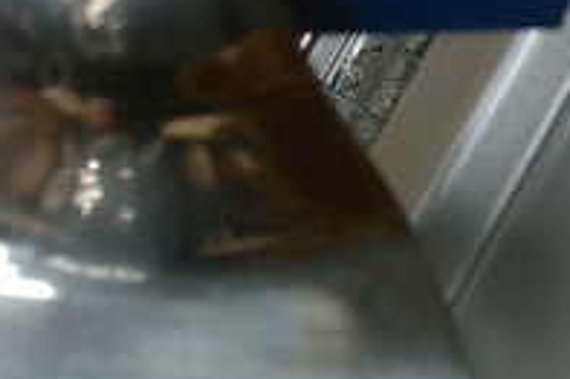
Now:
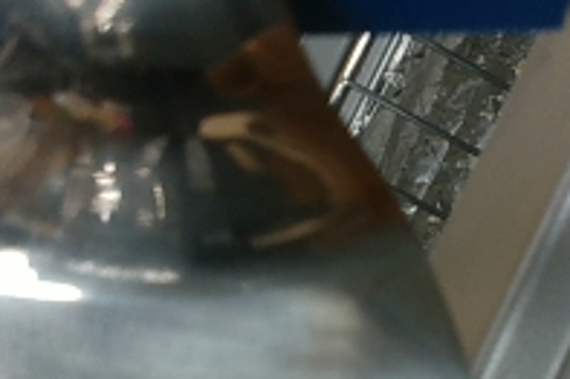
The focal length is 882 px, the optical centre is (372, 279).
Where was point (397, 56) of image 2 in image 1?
[356, 48]
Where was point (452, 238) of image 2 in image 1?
hidden
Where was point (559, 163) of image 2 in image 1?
[444, 143]
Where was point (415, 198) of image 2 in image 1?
hidden
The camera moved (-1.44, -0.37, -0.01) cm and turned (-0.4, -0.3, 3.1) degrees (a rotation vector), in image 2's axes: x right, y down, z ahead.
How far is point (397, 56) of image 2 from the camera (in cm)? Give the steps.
In image 1: (356, 48)
Lens distortion: small
Without the rotation = (356, 48) rotated by (0.4, 0.3, -3.1) degrees = (348, 43)
Parallax in x = 348 − 397 = -49 px
Pixels from centre = 348 − 372 = -24 px
Depth = (focal length × move right − pixels from centre × move ahead) ÷ parallax = (882 × (-1.44) − (-24) × (-0.01)) ÷ (-49) = (-1270.08 − 0.24) ÷ (-49) = -1270.32 ÷ (-49) = 25.9 cm
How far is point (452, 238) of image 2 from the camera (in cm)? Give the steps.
In image 1: hidden, so can't triangulate
Depth ≈ 11.8 cm
